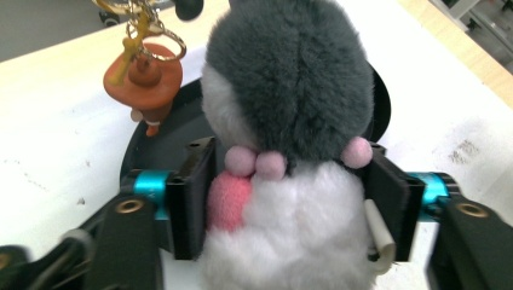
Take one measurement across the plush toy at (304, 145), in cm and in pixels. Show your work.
Actual size ≈ 4.6 cm
Endpoints: (225, 145), (369, 145)
Size in the image = 369 - 225 = 144 px
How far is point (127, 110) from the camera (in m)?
0.250
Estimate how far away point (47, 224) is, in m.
0.200
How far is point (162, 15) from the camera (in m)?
0.319
